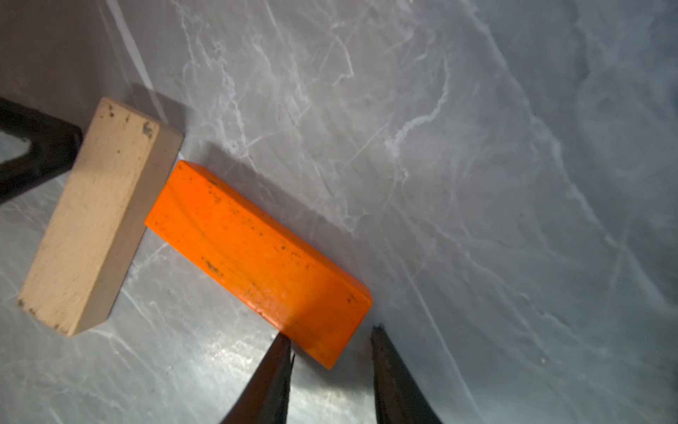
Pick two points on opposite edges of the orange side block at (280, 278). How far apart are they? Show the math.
Real size ≈ 9.0 cm
Endpoints: (162, 190), (353, 332)
Size in pixels = √((353 − 162)² + (332 − 190)²) = 238 px
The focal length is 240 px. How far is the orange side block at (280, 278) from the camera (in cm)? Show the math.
Distance from the camera = focal length × real size ÷ size in pixels = 240 × 9.0 ÷ 238 = 9.1 cm
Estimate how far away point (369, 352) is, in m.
0.10
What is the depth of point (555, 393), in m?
0.09
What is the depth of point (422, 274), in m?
0.10
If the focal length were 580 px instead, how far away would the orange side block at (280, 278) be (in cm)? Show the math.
Distance from the camera = focal length × real size ÷ size in pixels = 580 × 9.0 ÷ 238 = 21.9 cm
